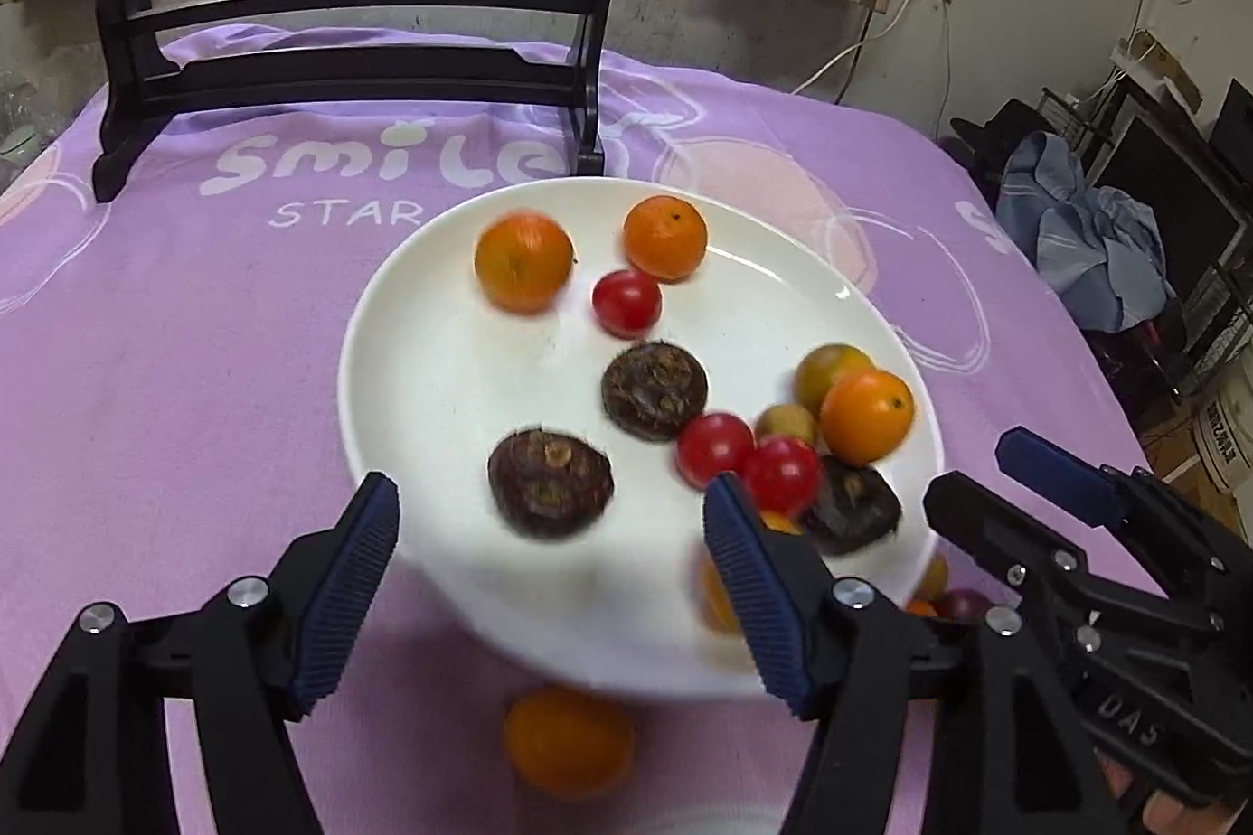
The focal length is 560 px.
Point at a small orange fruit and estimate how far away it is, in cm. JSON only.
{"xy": [665, 236], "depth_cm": 26.7}
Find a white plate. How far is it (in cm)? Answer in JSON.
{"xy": [439, 374], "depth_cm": 22.4}
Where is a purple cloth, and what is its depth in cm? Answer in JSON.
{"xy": [103, 407], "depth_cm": 18.9}
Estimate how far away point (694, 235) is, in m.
0.27
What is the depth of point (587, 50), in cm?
32.5
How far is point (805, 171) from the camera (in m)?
0.39
